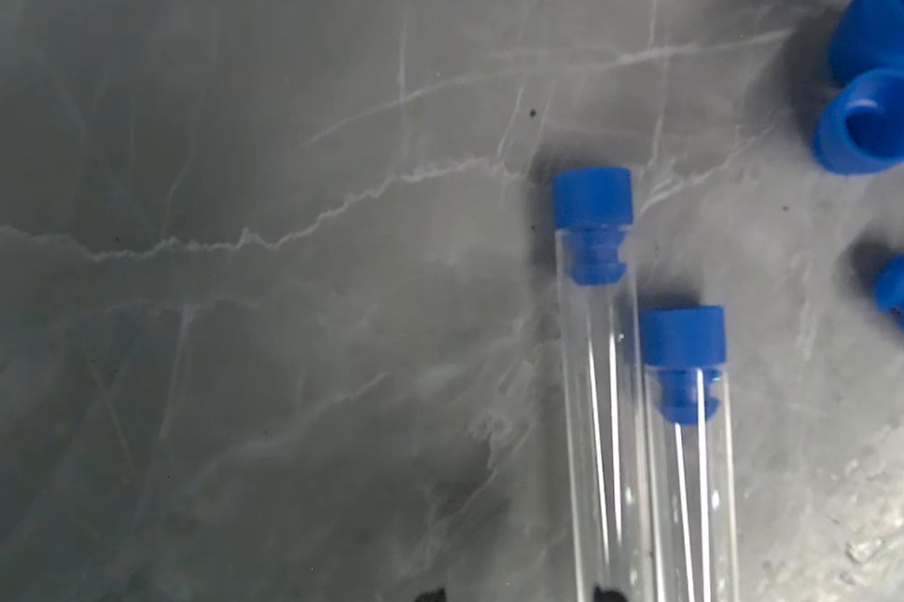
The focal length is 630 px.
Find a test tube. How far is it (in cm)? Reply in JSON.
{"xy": [679, 334], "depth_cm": 11.4}
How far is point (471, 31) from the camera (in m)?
0.133
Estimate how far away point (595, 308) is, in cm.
12.8
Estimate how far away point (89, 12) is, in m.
0.145
